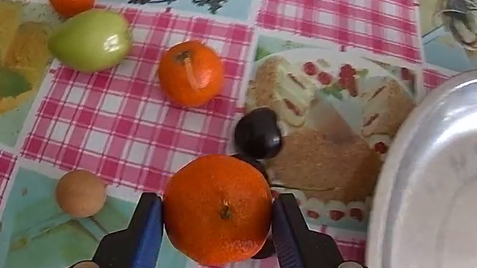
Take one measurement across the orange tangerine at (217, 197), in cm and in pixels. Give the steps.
Actual span ~ 3.9 cm
Edge pixels: (217, 154), (217, 266)
Span in pixels = 266 - 154 = 112 px
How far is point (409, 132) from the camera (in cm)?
17.0
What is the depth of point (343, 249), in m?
0.18
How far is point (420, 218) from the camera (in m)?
0.18
